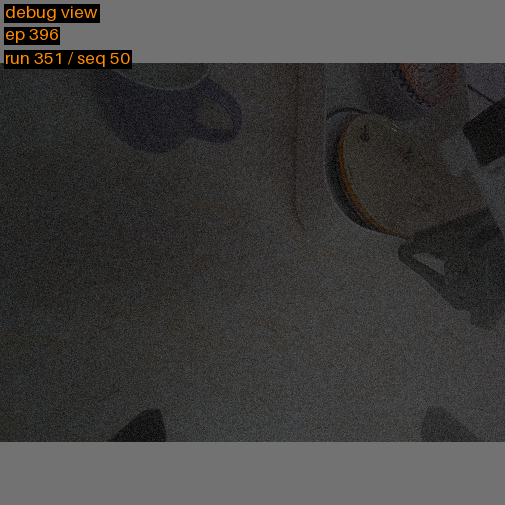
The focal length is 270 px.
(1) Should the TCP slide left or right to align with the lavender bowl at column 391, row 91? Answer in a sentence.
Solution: The side of the gripper that the lavender bowl at column 391, row 91 is on is the right.
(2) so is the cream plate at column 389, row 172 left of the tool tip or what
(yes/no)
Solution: No
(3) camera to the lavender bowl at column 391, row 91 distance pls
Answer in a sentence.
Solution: In camera coordinates, the lavender bowl at column 391, row 91 has a depth of 35.9 centimeters.
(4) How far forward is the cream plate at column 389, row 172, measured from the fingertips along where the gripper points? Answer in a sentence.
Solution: The forward distance from the fingertips along the gripper's axis to the cream plate at column 389, row 172 is 31.6 centimeters.
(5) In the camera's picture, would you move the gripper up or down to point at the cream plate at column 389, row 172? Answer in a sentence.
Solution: Aiming the end effector at the cream plate at column 389, row 172 requires, in the camera image, a move up.
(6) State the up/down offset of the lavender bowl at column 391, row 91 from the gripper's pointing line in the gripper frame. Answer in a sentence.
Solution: The up/down move of the end effector in its own frame that lines it up with the lavender bowl at column 391, row 91 is 12.4 centimeters up.
